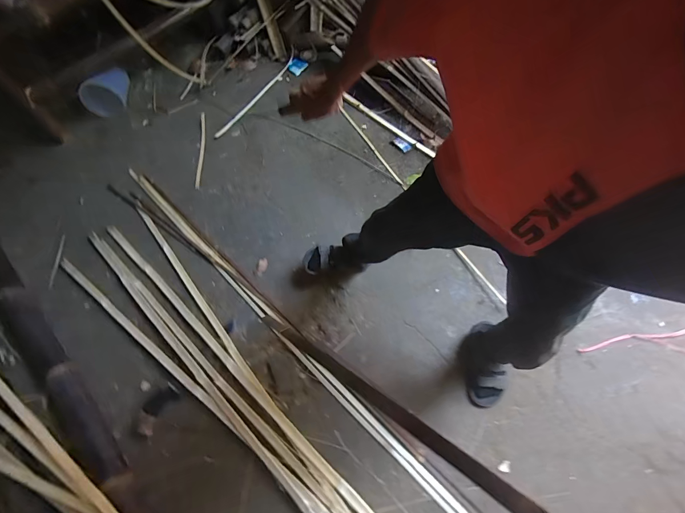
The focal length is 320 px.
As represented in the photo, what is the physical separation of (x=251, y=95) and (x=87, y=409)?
1.39m

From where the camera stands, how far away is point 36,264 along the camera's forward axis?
1.15 meters

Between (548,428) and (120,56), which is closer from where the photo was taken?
(548,428)

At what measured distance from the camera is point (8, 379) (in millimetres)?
1003

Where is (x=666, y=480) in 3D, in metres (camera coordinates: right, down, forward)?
(0.862, 0.598, 0.860)

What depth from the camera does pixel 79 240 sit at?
1.22 m

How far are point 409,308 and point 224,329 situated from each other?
0.63 metres

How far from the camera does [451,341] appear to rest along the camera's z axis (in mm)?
1041

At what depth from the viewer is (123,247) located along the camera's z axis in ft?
4.02

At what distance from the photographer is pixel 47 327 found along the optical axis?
43.57 inches

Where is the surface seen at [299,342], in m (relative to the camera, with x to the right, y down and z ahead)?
(-0.142, 0.287, 1.079)

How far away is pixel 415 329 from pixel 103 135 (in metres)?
1.61

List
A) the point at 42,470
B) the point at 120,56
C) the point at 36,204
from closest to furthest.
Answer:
1. the point at 42,470
2. the point at 36,204
3. the point at 120,56

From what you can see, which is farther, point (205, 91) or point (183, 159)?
point (205, 91)

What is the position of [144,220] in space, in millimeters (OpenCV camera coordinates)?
(-782, -143, 1273)

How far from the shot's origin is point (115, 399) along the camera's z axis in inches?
39.80

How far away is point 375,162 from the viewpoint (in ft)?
4.39

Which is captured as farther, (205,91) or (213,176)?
(205,91)

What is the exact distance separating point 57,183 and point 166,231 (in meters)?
0.54

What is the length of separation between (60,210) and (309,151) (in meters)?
1.02

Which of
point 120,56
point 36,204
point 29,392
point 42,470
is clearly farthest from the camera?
point 120,56

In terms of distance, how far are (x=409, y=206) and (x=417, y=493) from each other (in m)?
0.80

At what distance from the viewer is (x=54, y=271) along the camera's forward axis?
3.769 ft
